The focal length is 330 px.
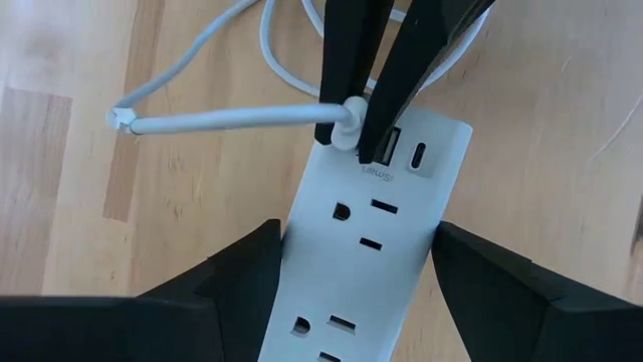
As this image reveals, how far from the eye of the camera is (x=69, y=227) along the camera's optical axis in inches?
6.68

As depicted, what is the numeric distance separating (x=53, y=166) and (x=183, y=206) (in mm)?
79

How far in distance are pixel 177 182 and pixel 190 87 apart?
4.7cm

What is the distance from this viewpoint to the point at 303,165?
0.151 m

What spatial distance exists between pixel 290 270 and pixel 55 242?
0.147m

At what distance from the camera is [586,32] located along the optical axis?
133 millimetres

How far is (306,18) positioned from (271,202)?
0.289ft

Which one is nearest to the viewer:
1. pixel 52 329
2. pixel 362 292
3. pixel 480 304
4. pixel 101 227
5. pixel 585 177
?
pixel 52 329

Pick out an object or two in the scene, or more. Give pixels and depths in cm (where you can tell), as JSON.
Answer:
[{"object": "white cable", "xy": [222, 120]}, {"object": "smaller port", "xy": [417, 156], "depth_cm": 10.1}, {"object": "white power strip", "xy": [367, 241], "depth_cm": 10.4}, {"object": "USB port", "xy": [391, 148], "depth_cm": 10.2}]

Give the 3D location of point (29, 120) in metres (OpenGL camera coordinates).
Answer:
(-0.161, 0.035, -0.175)

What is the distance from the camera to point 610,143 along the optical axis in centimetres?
13.1

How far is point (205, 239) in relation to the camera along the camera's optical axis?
0.157 meters

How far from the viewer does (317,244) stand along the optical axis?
0.105 m

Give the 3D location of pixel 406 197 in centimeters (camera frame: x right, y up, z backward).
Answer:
(2.5, -0.4, -10.1)

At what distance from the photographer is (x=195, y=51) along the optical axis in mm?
160

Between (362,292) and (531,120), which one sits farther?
(531,120)

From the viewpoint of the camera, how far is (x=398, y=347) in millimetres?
142
